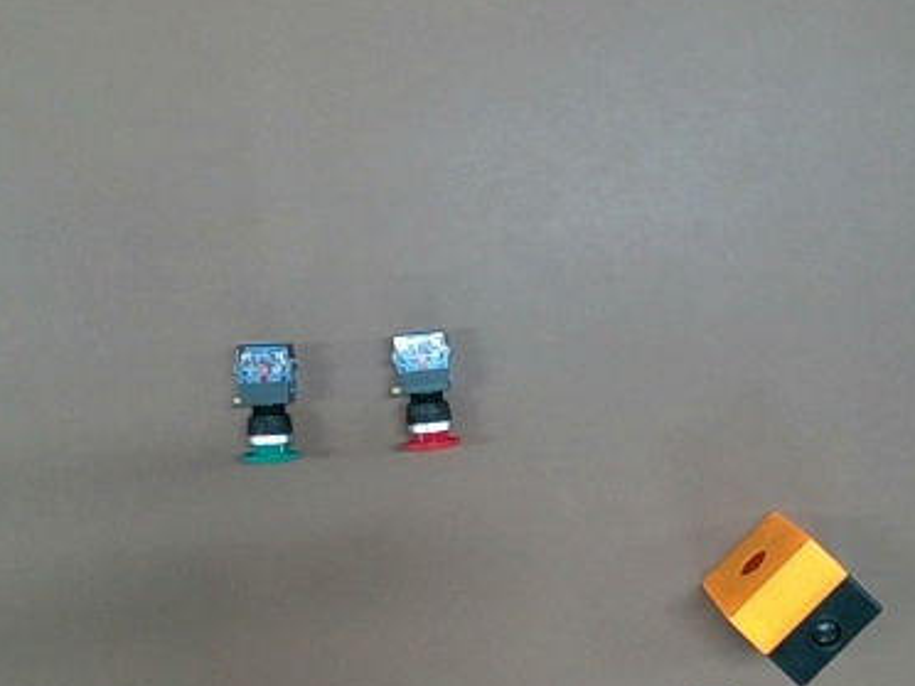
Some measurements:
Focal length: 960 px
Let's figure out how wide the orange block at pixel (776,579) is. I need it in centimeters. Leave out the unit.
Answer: 7.0
